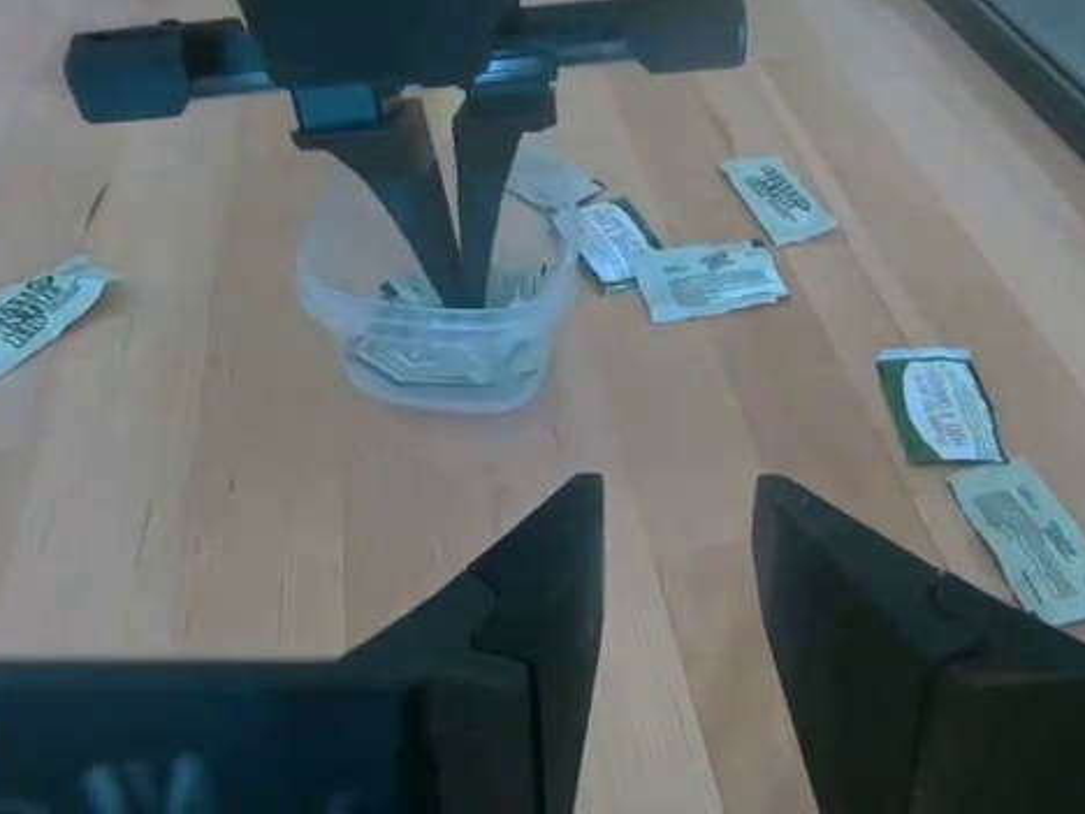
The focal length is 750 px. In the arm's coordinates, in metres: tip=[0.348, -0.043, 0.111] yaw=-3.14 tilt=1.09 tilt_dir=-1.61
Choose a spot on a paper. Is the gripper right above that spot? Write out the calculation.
Paper: at (1062, 585)
Going straight down, the gripper lands at: (617, 760)
Error right in the picture: about 0.143 m
Error up in the picture: about 0.054 m
Picture right, in the arm's axes = (cos(yaw), sin(yaw)) = (cos(-3.14), sin(-3.14)) = (-1.000, -0.002)
Picture up, in the arm's axes = (-sin(yaw), cos(yaw)) = (0.002, -1.000)
Move = error right * picture right + error up * picture up = 0.143 * (-1.000, -0.002) + 0.054 * (0.002, -1.000) = (-0.143, -0.054) m
New position = tip + move = (0.348, -0.043) + (-0.143, -0.054) = (0.205, -0.097) m
Length of the move = sqrt((-0.143)^2 + (-0.054)^2) = 0.153 m
Lined up (within 0.02 m)? 0.153 >= 0.02, so no
